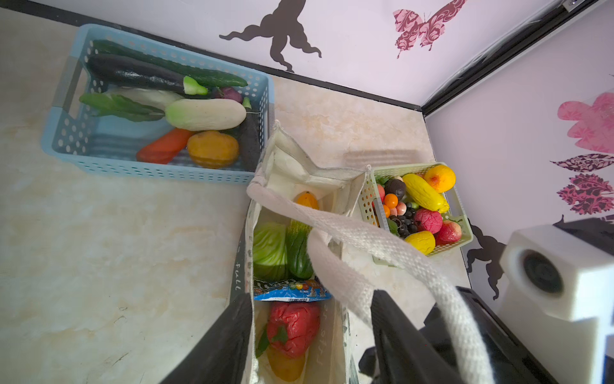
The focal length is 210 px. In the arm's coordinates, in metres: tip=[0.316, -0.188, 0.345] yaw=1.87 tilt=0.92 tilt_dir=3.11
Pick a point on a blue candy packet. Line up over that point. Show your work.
Blue candy packet: pixel (291, 290)
Going straight down, the gripper lands at: (232, 284)
Error right in the picture: about 0.070 m
Error up in the picture: about -0.005 m
Picture right, in the arm's axes = (cos(yaw), sin(yaw)) = (cos(1.87), sin(1.87)) = (-0.295, 0.956)
Picture up, in the arm's axes = (-sin(yaw), cos(yaw)) = (-0.956, -0.295)
Move = error right * picture right + error up * picture up = 0.070 * (-0.295, 0.956) + (-0.005) * (-0.956, -0.295) = (-0.016, 0.068) m
New position = tip + move = (0.316, -0.188) + (-0.016, 0.068) = (0.300, -0.120) m
Distance to move = sqrt((-0.016)^2 + 0.068^2) = 0.070 m
Lined up before the move (within 0.02 m)? 0.070 >= 0.02, so no
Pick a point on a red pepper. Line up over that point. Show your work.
Red pepper: pixel (293, 327)
Going straight down, the gripper lands at: (232, 284)
Error right in the picture: about 0.074 m
Error up in the picture: about -0.048 m
Picture right, in the arm's axes = (cos(yaw), sin(yaw)) = (cos(1.87), sin(1.87)) = (-0.295, 0.956)
Picture up, in the arm's axes = (-sin(yaw), cos(yaw)) = (-0.956, -0.295)
Move = error right * picture right + error up * picture up = 0.074 * (-0.295, 0.956) + (-0.048) * (-0.956, -0.295) = (0.024, 0.085) m
New position = tip + move = (0.316, -0.188) + (0.024, 0.085) = (0.340, -0.103) m
Distance to move = sqrt(0.024^2 + 0.085^2) = 0.088 m
Lined up before the move (within 0.02 m)? 0.088 >= 0.02, so no
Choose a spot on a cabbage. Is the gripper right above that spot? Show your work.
Cabbage: pixel (269, 234)
Going straight down, the gripper lands at: (232, 284)
Error right in the picture: about 0.042 m
Error up in the picture: about 0.073 m
Picture right, in the arm's axes = (cos(yaw), sin(yaw)) = (cos(1.87), sin(1.87)) = (-0.295, 0.956)
Picture up, in the arm's axes = (-sin(yaw), cos(yaw)) = (-0.956, -0.295)
Move = error right * picture right + error up * picture up = 0.042 * (-0.295, 0.956) + 0.073 * (-0.956, -0.295) = (-0.082, 0.019) m
New position = tip + move = (0.316, -0.188) + (-0.082, 0.019) = (0.234, -0.169) m
Distance to move = sqrt((-0.082)^2 + 0.019^2) = 0.084 m
Lined up (within 0.02 m)? 0.084 >= 0.02, so no
